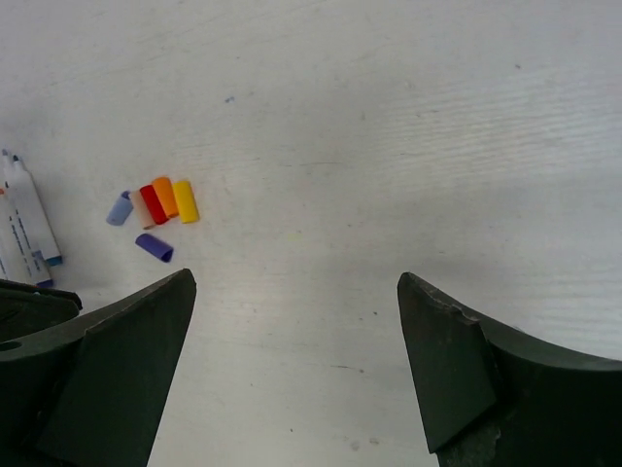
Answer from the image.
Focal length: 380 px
Compute the depth of point column 465, row 362 in camera coordinates. Report lengths in cm. Return JSON.
Answer: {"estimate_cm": 8.8}
Is it the case that point column 379, row 71 is closer to the camera than point column 363, row 442? Return JSON.
Answer: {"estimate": true}
Please tell me the depth of point column 340, row 321 as seen from the camera. Report lengths in cm. Return JSON.
Answer: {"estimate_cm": 24.8}
Given point column 259, row 110 and point column 64, row 164, return the one closer to the camera. Return JSON.
Answer: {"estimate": "point column 259, row 110"}
Tell me the distance between the camera and point column 298, row 233. Report lengths in cm. Return JSON.
Answer: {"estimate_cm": 25.2}
